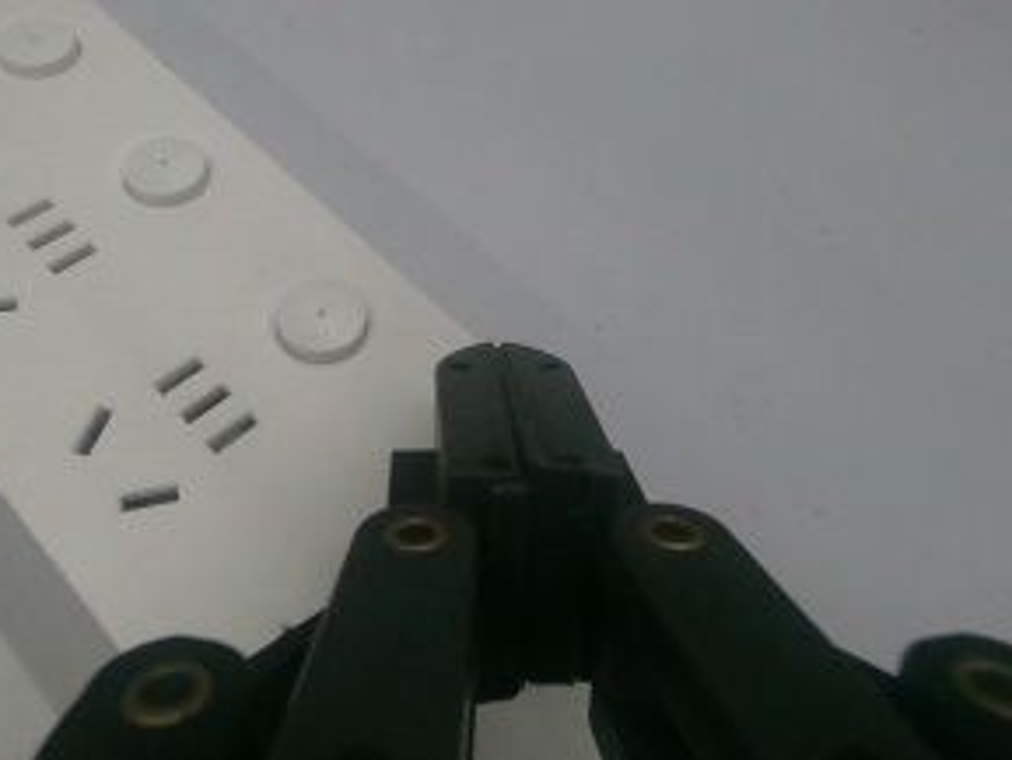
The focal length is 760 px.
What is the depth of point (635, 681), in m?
0.063
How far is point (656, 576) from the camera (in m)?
0.063
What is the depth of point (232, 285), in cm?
12.3
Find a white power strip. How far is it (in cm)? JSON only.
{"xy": [162, 344], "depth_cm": 11.5}
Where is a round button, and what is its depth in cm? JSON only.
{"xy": [323, 320], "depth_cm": 11.8}
